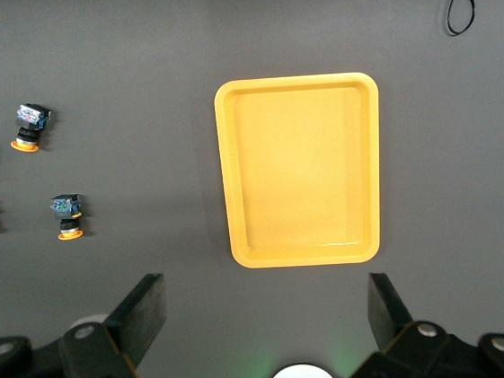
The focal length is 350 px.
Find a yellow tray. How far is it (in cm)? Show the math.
Pixel: (299, 136)
Edge pixels: (295, 77), (307, 264)
Apparent span = sqrt((307 - 295)^2 + (264 - 77)^2) = 187 px
Physical span: about 33.3 cm
Depth = focal length * physical span / apparent span = 350 * 33.3 / 187 = 62.3 cm
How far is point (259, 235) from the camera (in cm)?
64.6
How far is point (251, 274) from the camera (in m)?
0.668
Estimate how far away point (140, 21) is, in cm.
56.8
